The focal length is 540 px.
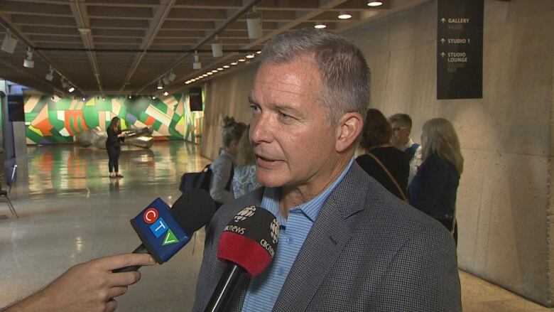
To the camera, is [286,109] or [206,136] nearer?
[286,109]

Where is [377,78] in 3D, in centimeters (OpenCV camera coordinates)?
(150, -116, 805)

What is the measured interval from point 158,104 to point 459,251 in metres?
32.8

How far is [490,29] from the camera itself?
5555 millimetres

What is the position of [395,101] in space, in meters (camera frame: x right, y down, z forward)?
(1.64, -0.76, 7.44)

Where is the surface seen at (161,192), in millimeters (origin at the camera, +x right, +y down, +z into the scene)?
(-2430, 777, 11320)

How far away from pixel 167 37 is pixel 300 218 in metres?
8.96

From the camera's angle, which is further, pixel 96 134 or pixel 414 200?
pixel 96 134

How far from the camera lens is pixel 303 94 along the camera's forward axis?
1.31 m

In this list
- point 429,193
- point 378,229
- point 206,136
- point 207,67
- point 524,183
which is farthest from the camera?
point 206,136

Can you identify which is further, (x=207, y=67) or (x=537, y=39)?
(x=207, y=67)

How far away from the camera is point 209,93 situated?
74.5ft

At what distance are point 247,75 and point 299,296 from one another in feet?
50.5

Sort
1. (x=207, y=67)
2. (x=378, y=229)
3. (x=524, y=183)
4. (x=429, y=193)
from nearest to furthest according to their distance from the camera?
(x=378, y=229) < (x=429, y=193) < (x=524, y=183) < (x=207, y=67)

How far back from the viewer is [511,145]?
5.19m

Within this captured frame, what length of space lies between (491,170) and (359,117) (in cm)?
453

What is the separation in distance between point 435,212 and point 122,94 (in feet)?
116

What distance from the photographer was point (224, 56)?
520 inches

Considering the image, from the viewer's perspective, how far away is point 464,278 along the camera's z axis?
5625 mm

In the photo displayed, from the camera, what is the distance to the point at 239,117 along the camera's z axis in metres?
17.1

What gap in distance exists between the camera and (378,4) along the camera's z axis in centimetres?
650

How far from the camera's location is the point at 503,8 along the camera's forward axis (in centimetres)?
534

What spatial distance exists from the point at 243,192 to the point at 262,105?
351cm
